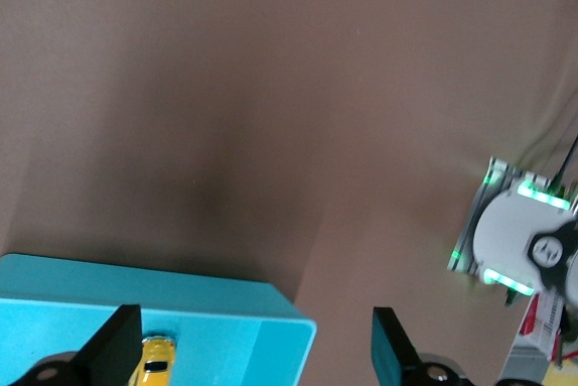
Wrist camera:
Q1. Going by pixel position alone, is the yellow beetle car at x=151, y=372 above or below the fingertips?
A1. In the photo, the yellow beetle car at x=151, y=372 is below the fingertips.

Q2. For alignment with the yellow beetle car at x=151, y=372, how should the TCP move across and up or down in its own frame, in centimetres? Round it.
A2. It's 14 centimetres to the left and 19 centimetres down.

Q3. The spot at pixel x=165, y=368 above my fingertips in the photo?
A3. No.

